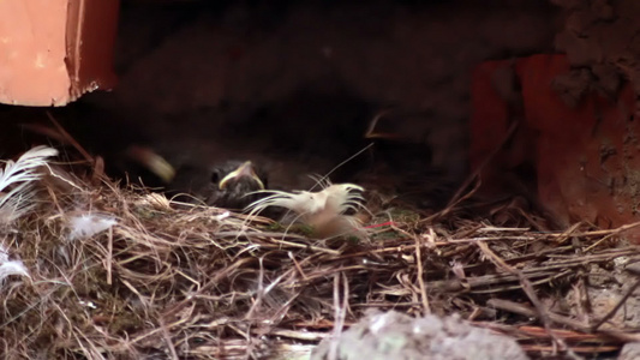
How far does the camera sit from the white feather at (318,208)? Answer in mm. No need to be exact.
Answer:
Roughly 305mm.
